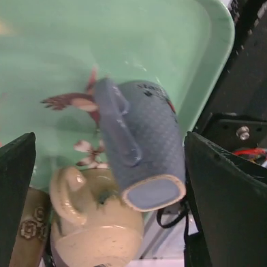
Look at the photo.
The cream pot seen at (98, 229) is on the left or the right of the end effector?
Left
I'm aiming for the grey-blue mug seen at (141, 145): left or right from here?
Right
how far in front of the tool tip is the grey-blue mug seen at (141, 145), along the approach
1.3 cm
